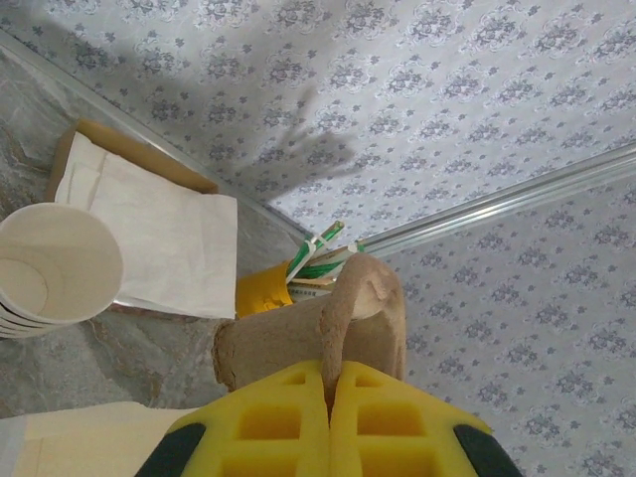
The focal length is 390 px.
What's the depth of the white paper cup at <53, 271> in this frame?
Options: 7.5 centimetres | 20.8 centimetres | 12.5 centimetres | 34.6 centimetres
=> 34.6 centimetres
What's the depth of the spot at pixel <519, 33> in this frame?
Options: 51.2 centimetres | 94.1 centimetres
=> 51.2 centimetres
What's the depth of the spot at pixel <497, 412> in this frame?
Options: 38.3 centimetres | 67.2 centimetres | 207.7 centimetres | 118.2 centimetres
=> 67.2 centimetres
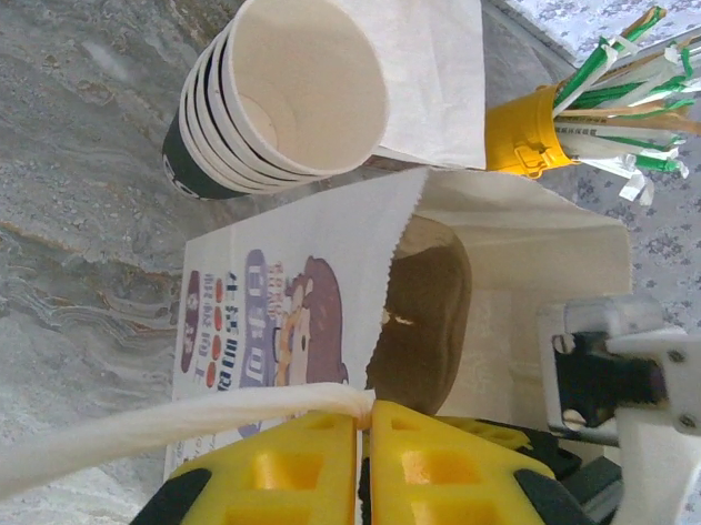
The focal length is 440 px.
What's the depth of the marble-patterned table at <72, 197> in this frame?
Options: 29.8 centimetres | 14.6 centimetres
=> 29.8 centimetres
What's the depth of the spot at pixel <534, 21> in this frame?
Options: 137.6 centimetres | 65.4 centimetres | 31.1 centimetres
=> 65.4 centimetres
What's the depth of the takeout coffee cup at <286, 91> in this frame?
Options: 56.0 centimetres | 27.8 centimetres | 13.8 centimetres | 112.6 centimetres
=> 27.8 centimetres
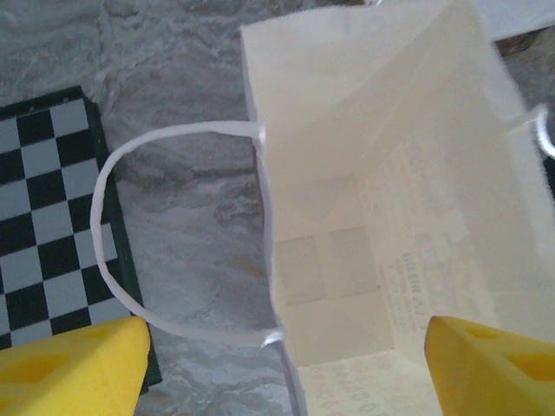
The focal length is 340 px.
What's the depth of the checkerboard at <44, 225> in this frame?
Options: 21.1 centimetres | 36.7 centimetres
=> 36.7 centimetres
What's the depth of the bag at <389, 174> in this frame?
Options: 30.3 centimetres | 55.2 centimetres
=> 30.3 centimetres
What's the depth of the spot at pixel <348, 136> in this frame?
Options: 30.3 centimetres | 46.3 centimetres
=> 30.3 centimetres
